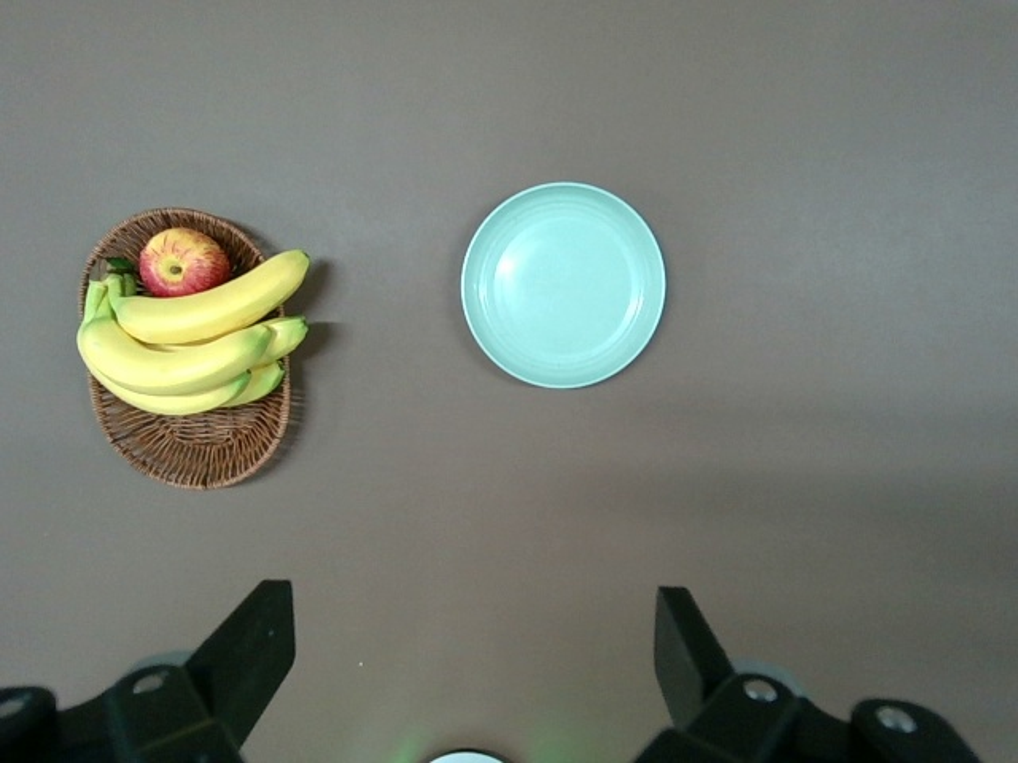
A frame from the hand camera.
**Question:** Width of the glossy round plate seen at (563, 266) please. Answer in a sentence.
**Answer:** The estimated width of the glossy round plate seen at (563, 266) is 0.198m.

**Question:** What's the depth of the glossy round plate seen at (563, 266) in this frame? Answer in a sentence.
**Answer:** The glossy round plate seen at (563, 266) sits 0.621m from the camera.

